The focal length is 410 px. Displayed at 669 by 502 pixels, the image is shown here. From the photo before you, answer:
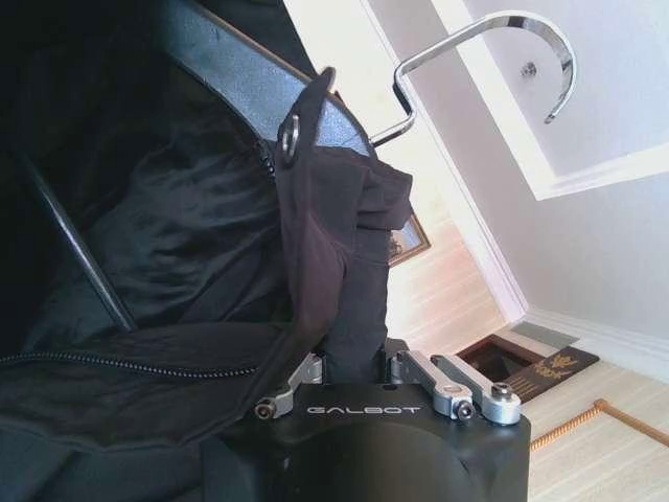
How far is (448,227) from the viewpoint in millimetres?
3022
